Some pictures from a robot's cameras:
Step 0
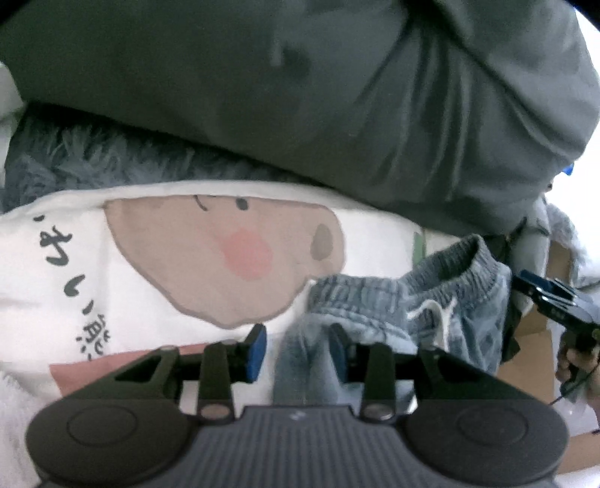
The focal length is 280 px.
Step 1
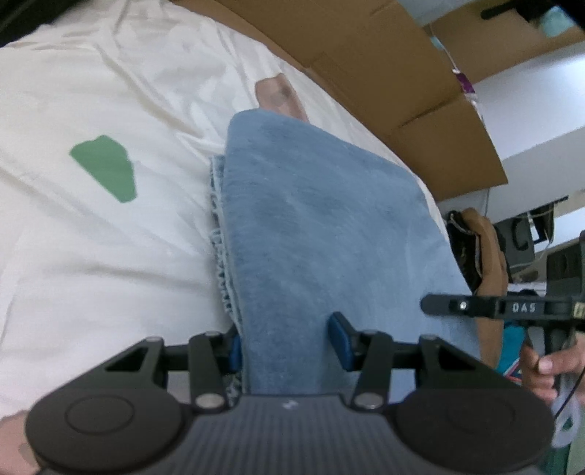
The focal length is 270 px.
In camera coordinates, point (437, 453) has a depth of 4 centimetres.
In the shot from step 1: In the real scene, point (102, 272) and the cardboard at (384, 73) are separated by 49 centimetres, point to point.
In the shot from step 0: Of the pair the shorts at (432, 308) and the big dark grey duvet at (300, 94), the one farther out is the shorts.
